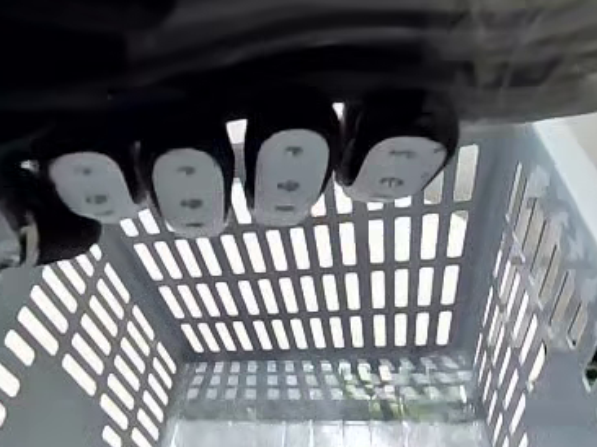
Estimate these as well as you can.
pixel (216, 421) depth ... 0.35 metres
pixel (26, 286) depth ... 0.22 metres
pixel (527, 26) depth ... 0.08 metres
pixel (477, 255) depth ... 0.29 metres
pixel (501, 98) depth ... 0.08 metres
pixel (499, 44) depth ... 0.08 metres
